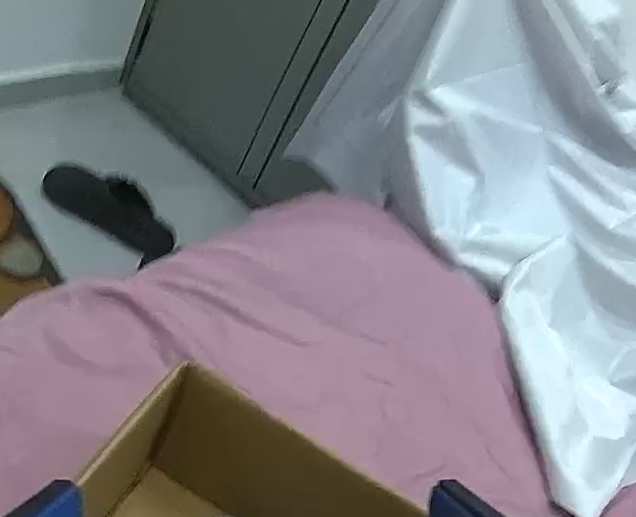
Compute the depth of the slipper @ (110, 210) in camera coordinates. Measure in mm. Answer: 1143 mm
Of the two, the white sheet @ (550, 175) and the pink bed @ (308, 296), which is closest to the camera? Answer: the pink bed
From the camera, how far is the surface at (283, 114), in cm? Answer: 131.5 cm
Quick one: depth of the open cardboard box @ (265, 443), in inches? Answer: 12.1 in
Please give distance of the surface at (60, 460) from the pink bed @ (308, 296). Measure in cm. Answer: 25.2 cm
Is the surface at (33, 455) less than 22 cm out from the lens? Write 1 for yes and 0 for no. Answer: 0
